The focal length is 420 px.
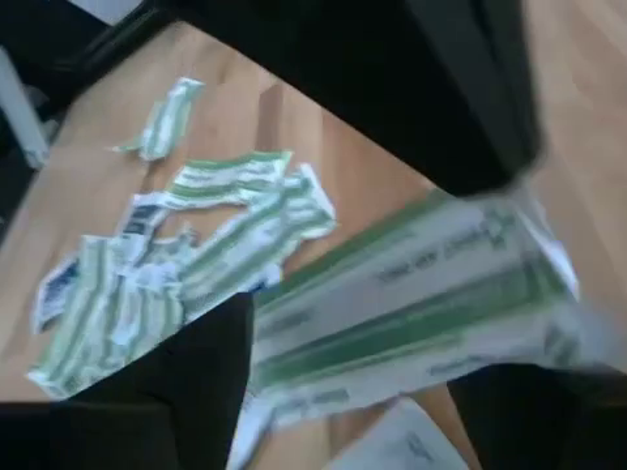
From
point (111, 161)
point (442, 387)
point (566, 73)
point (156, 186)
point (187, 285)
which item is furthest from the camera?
point (111, 161)

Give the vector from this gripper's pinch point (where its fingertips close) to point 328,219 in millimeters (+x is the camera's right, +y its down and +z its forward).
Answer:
(-3, -25, 64)

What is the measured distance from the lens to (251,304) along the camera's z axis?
9.9cm

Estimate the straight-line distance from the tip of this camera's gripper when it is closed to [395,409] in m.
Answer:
0.037

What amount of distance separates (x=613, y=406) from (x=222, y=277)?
15.6 cm

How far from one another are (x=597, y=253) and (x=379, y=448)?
0.080 metres

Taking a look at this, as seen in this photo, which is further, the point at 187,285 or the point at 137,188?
the point at 137,188

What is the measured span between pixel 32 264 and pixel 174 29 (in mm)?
275

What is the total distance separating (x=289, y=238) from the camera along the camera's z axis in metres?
0.178

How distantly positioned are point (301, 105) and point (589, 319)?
17.4 cm

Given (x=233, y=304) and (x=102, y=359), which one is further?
(x=102, y=359)

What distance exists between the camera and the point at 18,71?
0.487 metres

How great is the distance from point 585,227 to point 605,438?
0.273ft

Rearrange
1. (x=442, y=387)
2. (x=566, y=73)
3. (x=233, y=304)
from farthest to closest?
(x=566, y=73) → (x=442, y=387) → (x=233, y=304)

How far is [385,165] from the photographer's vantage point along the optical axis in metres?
0.175

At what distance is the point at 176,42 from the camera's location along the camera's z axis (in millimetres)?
413

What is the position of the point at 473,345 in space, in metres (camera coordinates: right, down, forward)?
(0.029, 0.020, 0.077)

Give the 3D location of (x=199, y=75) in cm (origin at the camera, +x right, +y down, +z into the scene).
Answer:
(-9.2, -12.8, 33.7)

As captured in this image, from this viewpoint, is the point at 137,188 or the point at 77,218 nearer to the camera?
the point at 137,188

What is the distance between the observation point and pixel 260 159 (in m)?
0.226

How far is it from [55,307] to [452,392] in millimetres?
264

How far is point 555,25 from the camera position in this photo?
0.162 m

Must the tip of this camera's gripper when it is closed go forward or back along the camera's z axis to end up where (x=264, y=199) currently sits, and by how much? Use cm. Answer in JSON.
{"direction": "forward", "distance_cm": 9.3}

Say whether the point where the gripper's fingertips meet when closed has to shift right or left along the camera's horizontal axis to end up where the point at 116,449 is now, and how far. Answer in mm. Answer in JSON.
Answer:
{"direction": "left", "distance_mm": 30}

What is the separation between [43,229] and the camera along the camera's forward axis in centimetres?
35.9

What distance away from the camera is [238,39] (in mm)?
65

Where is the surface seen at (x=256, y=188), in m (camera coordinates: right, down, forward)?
(-0.029, -0.023, 0.212)
